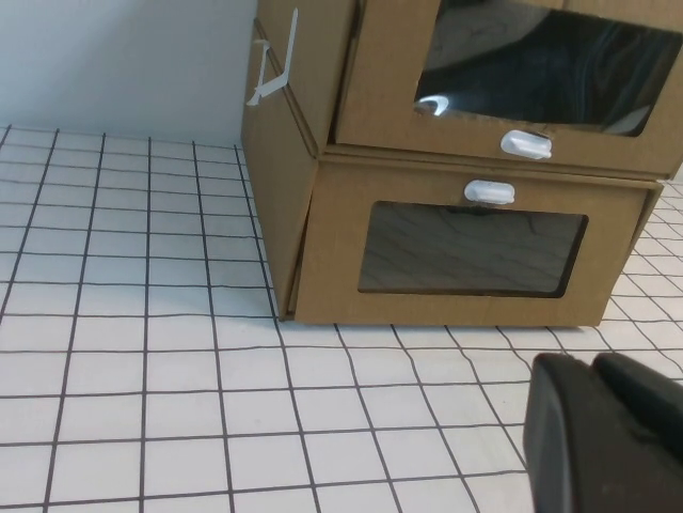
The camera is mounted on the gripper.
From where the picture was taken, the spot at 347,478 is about 379 mm away.
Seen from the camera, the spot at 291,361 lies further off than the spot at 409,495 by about 72 mm.
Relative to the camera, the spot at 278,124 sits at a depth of 522 mm.
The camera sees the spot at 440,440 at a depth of 417 mm.
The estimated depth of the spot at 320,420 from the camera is 411 mm.
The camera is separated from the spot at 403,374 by 463 mm.
